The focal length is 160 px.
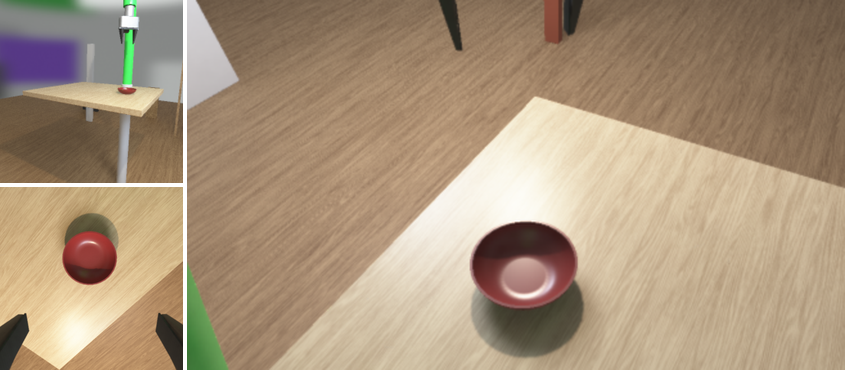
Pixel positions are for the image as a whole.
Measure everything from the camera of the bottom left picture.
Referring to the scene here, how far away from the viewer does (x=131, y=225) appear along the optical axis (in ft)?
1.207

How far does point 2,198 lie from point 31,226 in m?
0.080

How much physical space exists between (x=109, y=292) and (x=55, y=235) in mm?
192

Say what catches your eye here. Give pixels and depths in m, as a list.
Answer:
- bowl [89,258]: 0.385 m

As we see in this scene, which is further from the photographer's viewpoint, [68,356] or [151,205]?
[68,356]

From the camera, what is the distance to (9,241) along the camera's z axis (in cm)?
37.2

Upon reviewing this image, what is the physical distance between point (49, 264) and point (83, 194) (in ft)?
0.569

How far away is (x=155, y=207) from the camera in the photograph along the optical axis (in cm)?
35.7

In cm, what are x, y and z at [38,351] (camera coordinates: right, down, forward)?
(-15.6, 21.4, 47.5)

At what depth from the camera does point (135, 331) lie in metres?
1.577

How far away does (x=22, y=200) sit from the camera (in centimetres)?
34.5

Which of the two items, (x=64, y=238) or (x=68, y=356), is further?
(x=68, y=356)

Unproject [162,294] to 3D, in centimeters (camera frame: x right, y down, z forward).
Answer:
(62.5, 13.9, 145.7)

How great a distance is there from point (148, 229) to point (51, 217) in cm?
21.7

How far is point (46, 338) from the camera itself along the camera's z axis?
1.513ft

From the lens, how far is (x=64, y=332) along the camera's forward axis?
455mm

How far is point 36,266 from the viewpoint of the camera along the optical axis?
0.392 m
